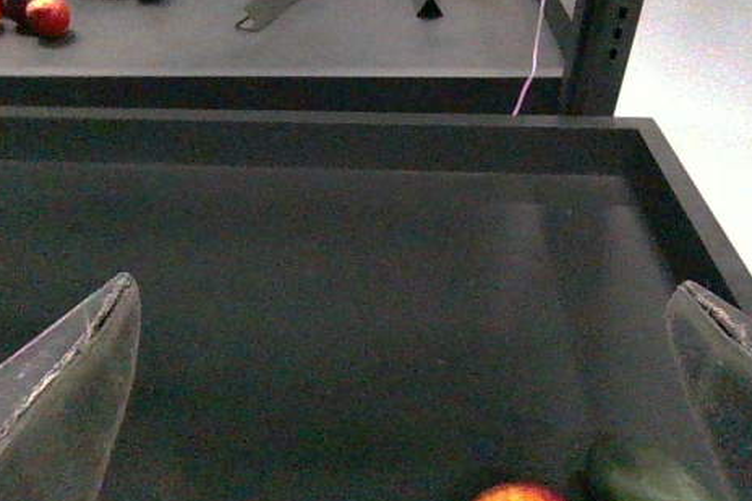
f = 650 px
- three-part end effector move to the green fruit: right by 7.3 in; down by 13.1 in; forward by 7.1 in
